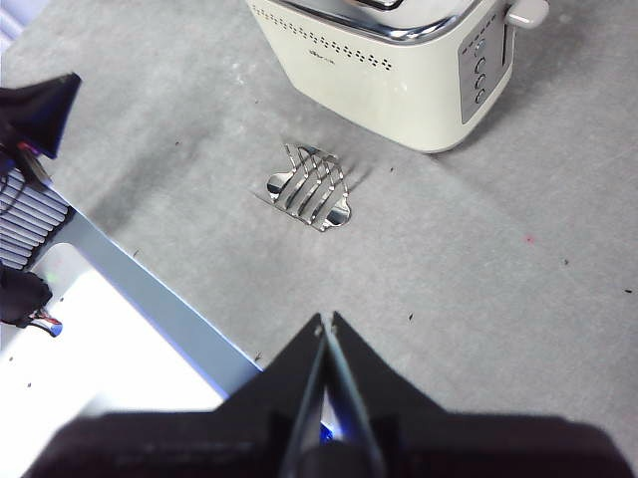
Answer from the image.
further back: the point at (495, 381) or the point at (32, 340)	point at (32, 340)
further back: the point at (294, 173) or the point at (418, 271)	point at (294, 173)
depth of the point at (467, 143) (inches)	19
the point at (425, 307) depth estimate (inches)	17
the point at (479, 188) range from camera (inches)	18
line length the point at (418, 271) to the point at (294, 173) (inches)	8
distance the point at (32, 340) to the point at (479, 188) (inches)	22
